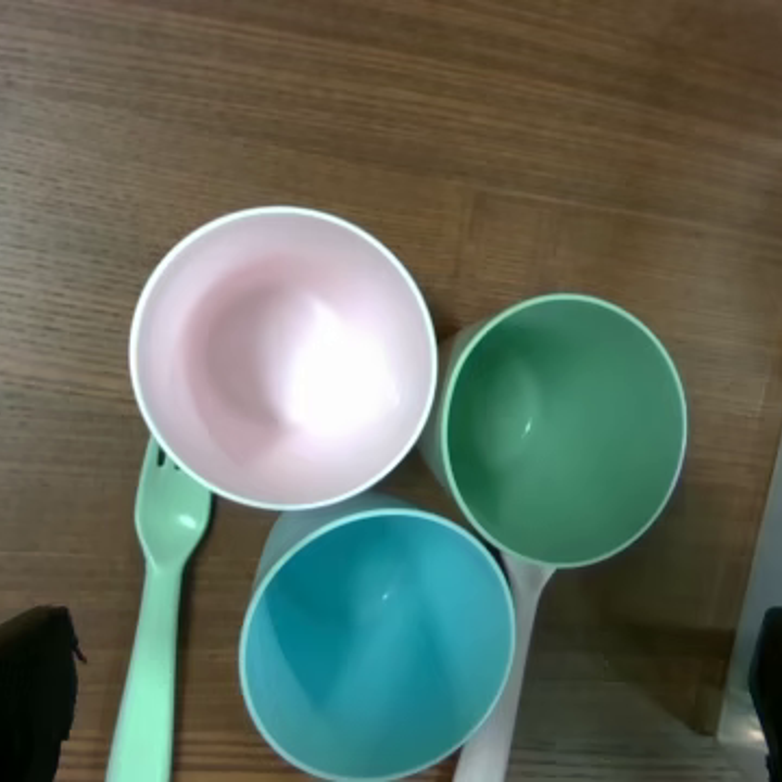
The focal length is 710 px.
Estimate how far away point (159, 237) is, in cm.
24.5
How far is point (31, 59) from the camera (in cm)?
23.1
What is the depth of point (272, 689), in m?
0.197
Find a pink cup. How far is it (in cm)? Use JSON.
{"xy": [283, 339], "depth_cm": 25.5}
